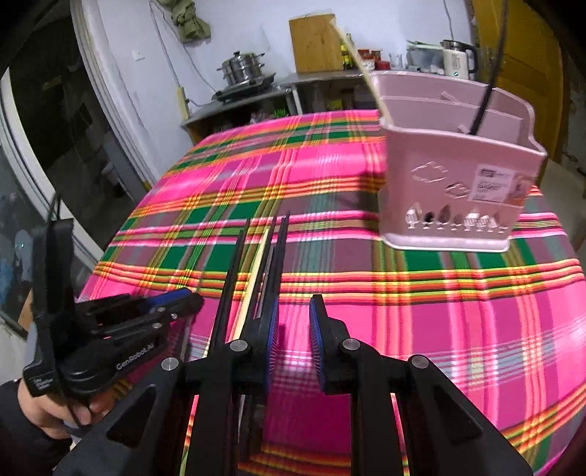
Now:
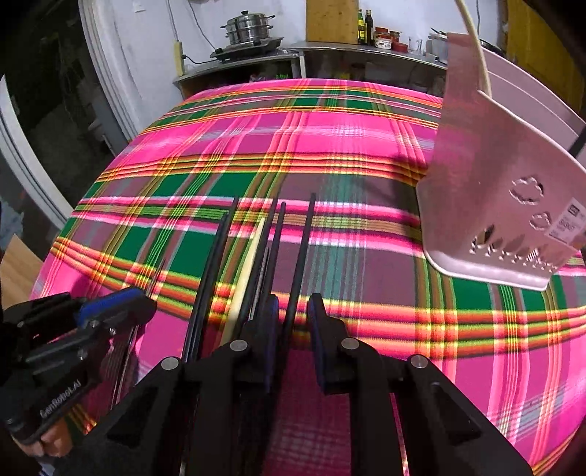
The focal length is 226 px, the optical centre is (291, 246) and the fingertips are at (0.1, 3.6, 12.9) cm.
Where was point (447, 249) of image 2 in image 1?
[393, 230]
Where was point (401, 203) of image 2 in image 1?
[363, 206]
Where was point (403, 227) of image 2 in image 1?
[363, 222]
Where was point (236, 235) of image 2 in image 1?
[250, 242]
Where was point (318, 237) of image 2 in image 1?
[304, 236]
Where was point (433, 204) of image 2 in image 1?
[384, 201]
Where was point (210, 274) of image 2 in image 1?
[233, 269]
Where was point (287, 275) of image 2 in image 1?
[286, 261]
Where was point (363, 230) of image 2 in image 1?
[334, 228]
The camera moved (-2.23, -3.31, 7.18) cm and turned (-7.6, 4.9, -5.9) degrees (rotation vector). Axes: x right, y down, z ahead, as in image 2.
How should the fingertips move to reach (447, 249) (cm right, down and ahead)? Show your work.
Same point in image 1: (393, 230)
Lens distortion: too large to triangulate
Depth by eye: about 11.9 cm
Right of the camera: about 9.9 cm
Down from the camera: about 0.2 cm
From the fingertips = (right, down, depth) - fingertips = (9.9, 0.2, 11.9) - (0.1, 3.6, 12.9) = (9.8, -3.4, -1.0) cm
Between the fingers? no
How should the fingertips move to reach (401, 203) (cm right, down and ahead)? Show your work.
Same point in image 1: (363, 206)
Lens distortion: too large to triangulate
Depth by eye: about 16.1 cm
Right of the camera: about 8.6 cm
Down from the camera: about -3.4 cm
From the fingertips = (right, down, depth) - fingertips = (8.6, -3.4, 16.1) - (0.1, 3.6, 12.9) = (8.5, -7.0, 3.2) cm
Between the fingers? no
